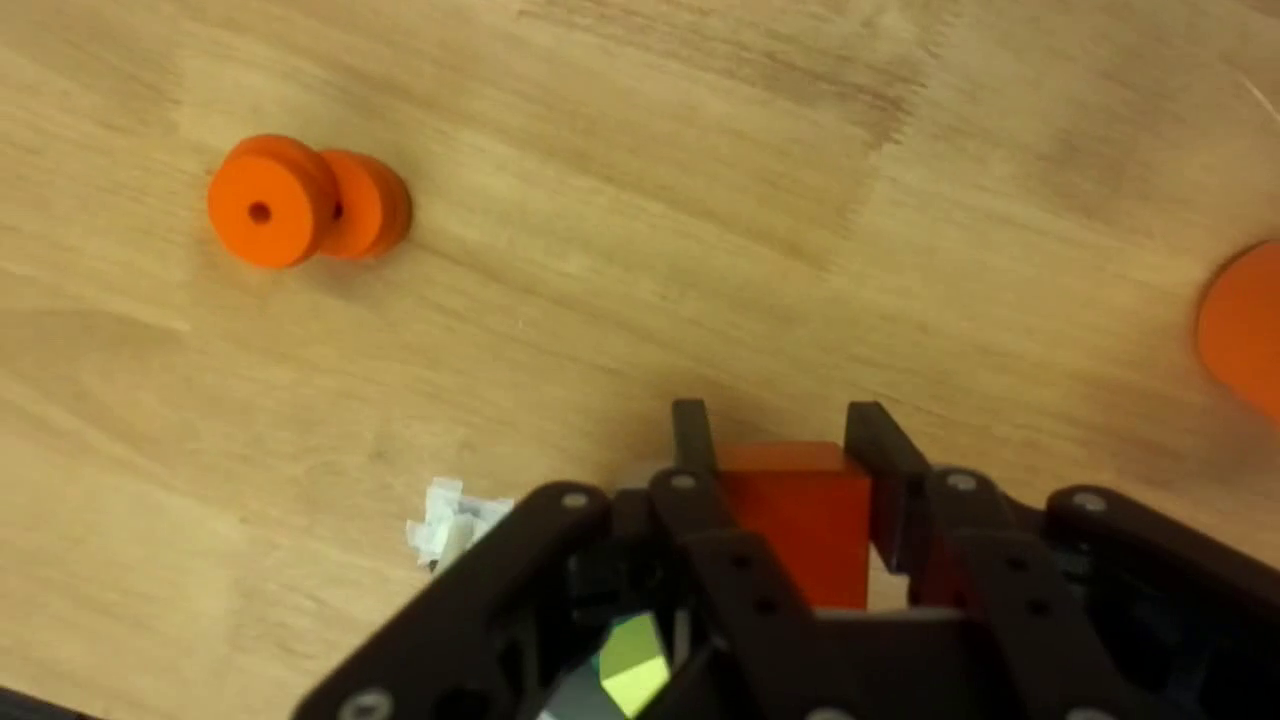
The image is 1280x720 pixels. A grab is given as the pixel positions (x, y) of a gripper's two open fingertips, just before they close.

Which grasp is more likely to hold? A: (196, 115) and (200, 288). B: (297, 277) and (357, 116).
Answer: B

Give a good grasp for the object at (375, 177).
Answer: [[318, 283], [346, 113]]

